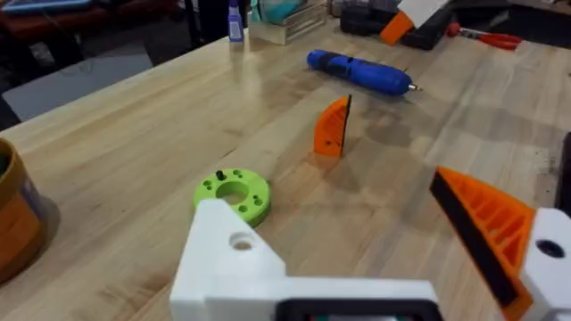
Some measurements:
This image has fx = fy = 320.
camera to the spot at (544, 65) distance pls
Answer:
68.3 centimeters
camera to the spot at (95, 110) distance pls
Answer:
55.1 centimeters
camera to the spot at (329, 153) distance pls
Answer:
45.7 centimeters
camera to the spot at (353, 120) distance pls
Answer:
52.6 centimeters
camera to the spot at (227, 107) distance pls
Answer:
55.6 centimeters
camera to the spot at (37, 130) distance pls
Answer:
50.6 centimeters
